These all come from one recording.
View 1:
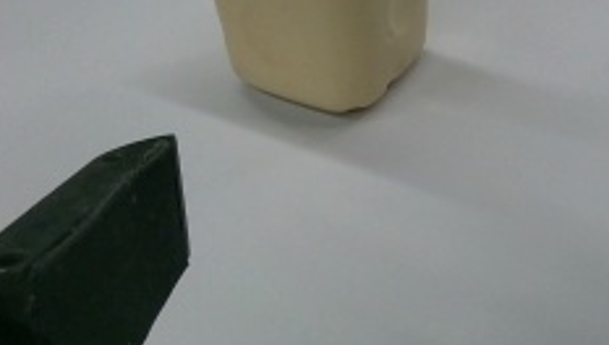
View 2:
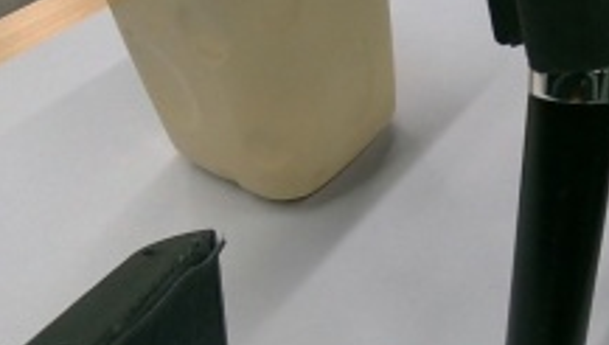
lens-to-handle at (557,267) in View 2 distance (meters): 0.105
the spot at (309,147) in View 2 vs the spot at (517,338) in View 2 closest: spot at (517,338) in View 2
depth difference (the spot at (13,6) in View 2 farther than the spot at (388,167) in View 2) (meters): 1.541
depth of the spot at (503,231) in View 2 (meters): 0.223
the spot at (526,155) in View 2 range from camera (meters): 0.103
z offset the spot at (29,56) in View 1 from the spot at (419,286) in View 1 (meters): 0.145
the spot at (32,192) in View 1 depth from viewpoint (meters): 0.255
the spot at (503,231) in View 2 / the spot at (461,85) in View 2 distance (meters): 0.097
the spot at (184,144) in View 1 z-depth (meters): 0.265
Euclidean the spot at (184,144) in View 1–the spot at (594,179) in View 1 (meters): 0.177
